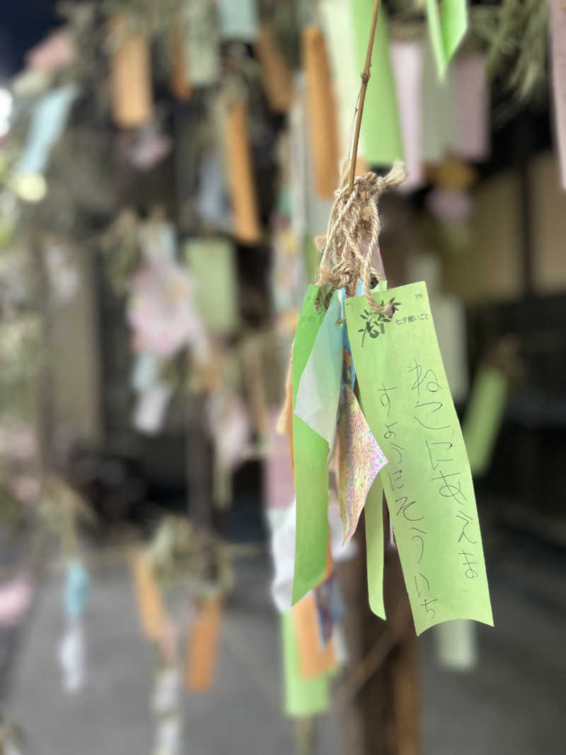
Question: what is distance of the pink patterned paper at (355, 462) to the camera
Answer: 567 millimetres

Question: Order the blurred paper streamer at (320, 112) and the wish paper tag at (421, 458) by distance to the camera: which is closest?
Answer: the wish paper tag

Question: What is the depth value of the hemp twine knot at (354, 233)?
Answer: 566 millimetres

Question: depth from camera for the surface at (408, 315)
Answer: 555 millimetres

